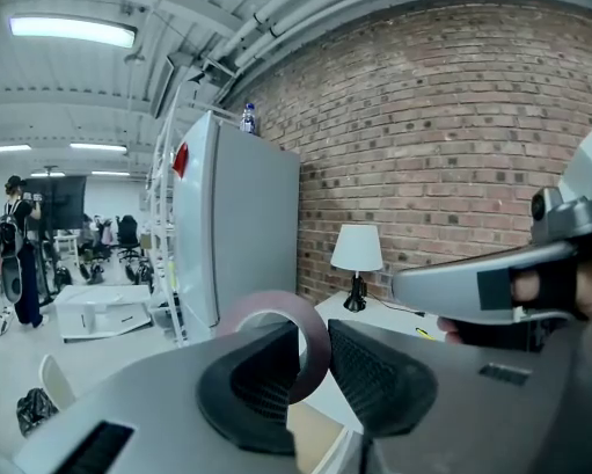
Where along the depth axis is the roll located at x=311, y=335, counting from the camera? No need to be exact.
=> 10 centimetres.
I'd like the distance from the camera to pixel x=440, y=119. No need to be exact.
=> 51 centimetres.
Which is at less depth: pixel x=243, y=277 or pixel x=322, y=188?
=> Pixel x=243, y=277.
